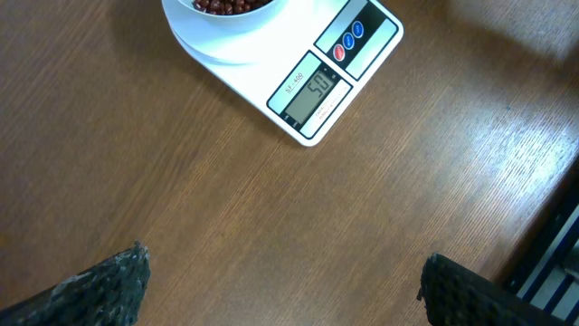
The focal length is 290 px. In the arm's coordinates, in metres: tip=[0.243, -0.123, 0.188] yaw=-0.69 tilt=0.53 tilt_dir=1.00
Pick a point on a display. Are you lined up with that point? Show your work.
Display: pixel (320, 84)
Where the gripper would land: (301, 211)
Offset right in the picture ~ 0.018 m
Offset up in the picture ~ 0.123 m
Picture right, in the arm's axes = (cos(yaw), sin(yaw)) = (cos(-0.69), sin(-0.69)) = (0.771, -0.637)
Picture up, in the arm's axes = (-sin(yaw), cos(yaw)) = (0.637, 0.771)
Move = offset right * picture right + offset up * picture up = 0.018 * (0.771, -0.637) + 0.123 * (0.637, 0.771) = (0.092, 0.083) m
New position = tip + move = (0.243, -0.123) + (0.092, 0.083) = (0.335, -0.040) m
Distance to move = sqrt(0.092**2 + 0.083**2) = 0.124 m
Lined up (within 0.02 m)? 0.124 >= 0.02, so no
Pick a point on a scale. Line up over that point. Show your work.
Scale: pixel (298, 64)
Where the gripper would land: (301, 211)
Offset right in the picture ~ -0.003 m
Offset up in the picture ~ 0.140 m
Picture right, in the arm's axes = (cos(yaw), sin(yaw)) = (cos(-0.69), sin(-0.69)) = (0.771, -0.637)
Picture up, in the arm's axes = (-sin(yaw), cos(yaw)) = (0.637, 0.771)
Move = offset right * picture right + offset up * picture up = -0.003 * (0.771, -0.637) + 0.140 * (0.637, 0.771) = (0.087, 0.110) m
New position = tip + move = (0.243, -0.123) + (0.087, 0.110) = (0.330, -0.013) m
Distance to move = sqrt(0.087**2 + 0.110**2) = 0.140 m
Already lined up (within 0.02 m)? 0.140 >= 0.02, so no
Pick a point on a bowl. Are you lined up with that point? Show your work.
Bowl: pixel (246, 22)
Where the gripper would land: (301, 211)
Offset right in the picture ~ -0.044 m
Offset up in the picture ~ 0.157 m
Picture right, in the arm's axes = (cos(yaw), sin(yaw)) = (cos(-0.69), sin(-0.69)) = (0.771, -0.637)
Picture up, in the arm's axes = (-sin(yaw), cos(yaw)) = (0.637, 0.771)
Move = offset right * picture right + offset up * picture up = -0.044 * (0.771, -0.637) + 0.157 * (0.637, 0.771) = (0.066, 0.149) m
New position = tip + move = (0.243, -0.123) + (0.066, 0.149) = (0.309, 0.026) m
Distance to move = sqrt(0.066**2 + 0.149**2) = 0.163 m
Lined up (within 0.02 m)? 0.163 >= 0.02, so no
